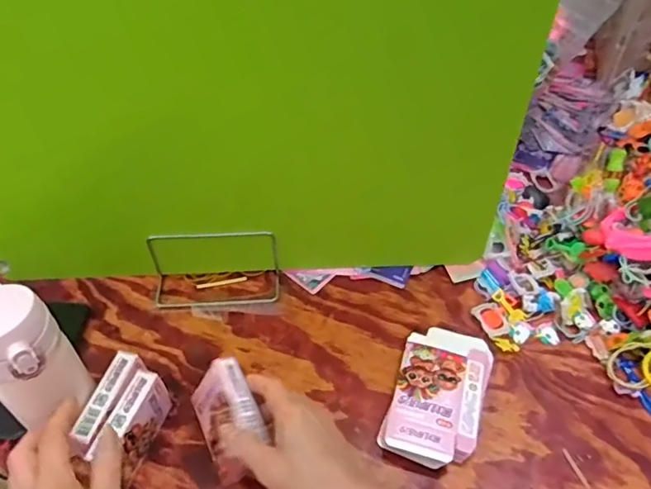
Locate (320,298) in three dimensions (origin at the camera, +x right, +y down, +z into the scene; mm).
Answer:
(-6, 66, 647)

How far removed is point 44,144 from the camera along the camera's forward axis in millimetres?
599

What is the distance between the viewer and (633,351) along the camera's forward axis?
58.4 cm

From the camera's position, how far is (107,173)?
26.03 inches

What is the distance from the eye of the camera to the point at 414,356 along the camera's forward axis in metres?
0.561

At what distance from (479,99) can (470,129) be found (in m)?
0.035

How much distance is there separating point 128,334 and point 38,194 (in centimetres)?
19.6

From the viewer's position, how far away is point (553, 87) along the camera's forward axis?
1015 millimetres

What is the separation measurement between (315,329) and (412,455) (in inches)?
7.08

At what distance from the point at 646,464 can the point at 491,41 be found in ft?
1.410

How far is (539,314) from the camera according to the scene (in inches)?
24.47

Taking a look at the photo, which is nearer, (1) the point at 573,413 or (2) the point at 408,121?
(1) the point at 573,413

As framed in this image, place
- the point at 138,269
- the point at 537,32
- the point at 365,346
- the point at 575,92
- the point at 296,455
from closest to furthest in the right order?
the point at 296,455 → the point at 537,32 → the point at 365,346 → the point at 138,269 → the point at 575,92

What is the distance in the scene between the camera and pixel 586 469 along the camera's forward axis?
0.501 m

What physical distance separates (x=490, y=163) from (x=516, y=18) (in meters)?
0.149

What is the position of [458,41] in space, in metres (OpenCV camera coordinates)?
(0.133, -0.204, 0.532)

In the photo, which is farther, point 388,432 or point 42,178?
point 42,178

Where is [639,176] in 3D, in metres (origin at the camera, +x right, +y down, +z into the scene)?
(0.398, -0.087, 0.673)

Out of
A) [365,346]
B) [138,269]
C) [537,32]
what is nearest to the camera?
[537,32]

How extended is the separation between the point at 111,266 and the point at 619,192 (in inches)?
25.90

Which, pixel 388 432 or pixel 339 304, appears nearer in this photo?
pixel 388 432

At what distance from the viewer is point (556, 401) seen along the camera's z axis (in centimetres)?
54.8

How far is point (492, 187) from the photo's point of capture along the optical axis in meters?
0.583
